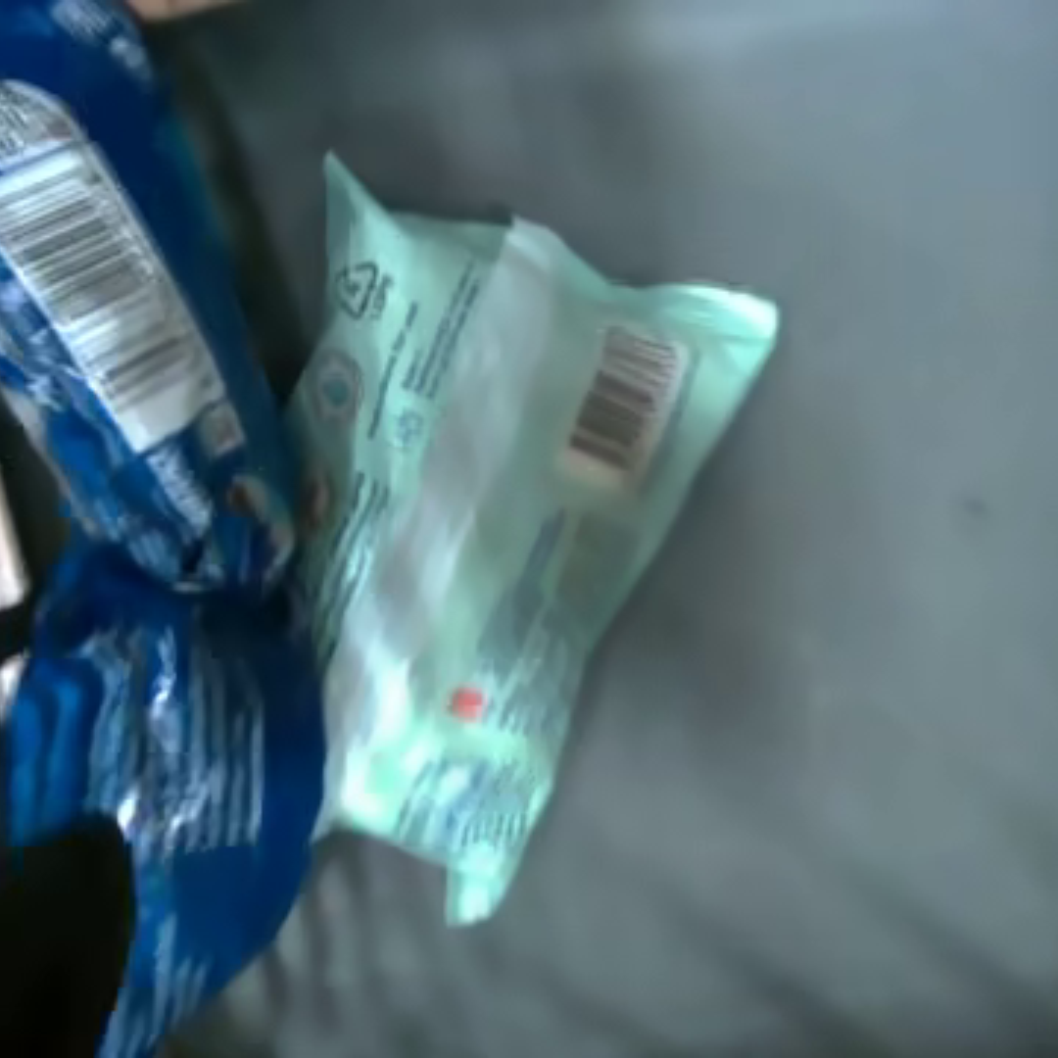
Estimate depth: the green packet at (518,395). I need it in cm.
Looks like 15.8 centimetres.

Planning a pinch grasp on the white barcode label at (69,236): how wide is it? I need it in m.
Maybe 0.017 metres.

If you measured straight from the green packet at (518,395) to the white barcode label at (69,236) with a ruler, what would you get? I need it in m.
My estimate is 0.068 metres.

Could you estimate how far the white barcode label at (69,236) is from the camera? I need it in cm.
Maybe 12.0 centimetres.

